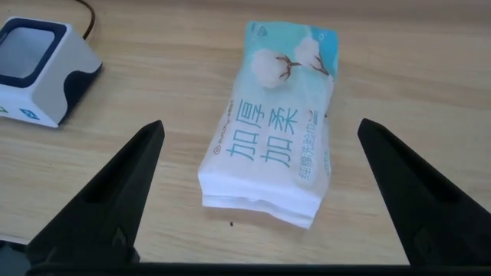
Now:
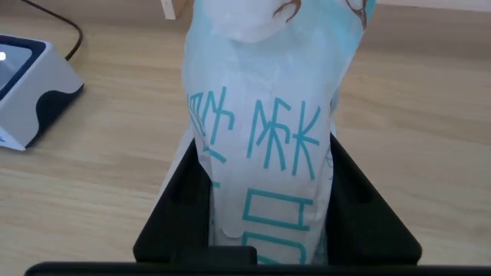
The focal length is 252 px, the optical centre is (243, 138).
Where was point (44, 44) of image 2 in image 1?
[64, 27]
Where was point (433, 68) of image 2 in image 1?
[444, 35]
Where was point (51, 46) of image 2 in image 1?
[72, 28]
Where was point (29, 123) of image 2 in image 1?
[58, 102]
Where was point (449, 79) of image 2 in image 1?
[459, 46]
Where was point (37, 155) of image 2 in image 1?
[69, 131]
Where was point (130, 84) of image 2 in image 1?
[145, 62]
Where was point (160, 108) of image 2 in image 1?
[176, 84]
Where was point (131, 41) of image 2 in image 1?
[142, 17]
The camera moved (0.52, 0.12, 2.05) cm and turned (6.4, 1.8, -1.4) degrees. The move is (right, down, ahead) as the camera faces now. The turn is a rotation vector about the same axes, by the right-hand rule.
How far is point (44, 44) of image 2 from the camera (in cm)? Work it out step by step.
In image 1: (64, 27)
Lens distortion: small
With the camera's turn undone = (64, 27) rotated by (-6.4, -1.8, 1.4) degrees = (62, 53)
Disparity in x = 62 - 44 = 18 px
Pixels from centre = 62 - 243 = -181 px
Depth = (focal length × move right - pixels from centre × move ahead) / disparity = (252 × 0.52 - (-181) × 2.05) / 18 = (131.04 - (-371.05)) / 18 = 502.09 / 18 = 27.9 cm
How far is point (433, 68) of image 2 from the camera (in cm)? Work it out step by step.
In image 1: (444, 35)
Lens distortion: small
With the camera's turn undone = (444, 35) rotated by (-6.4, -1.8, 1.4) degrees = (426, 73)
Disparity in x = 426 - 433 = -7 px, too small to triangulate
Depth by eye ≈ 33.5 cm
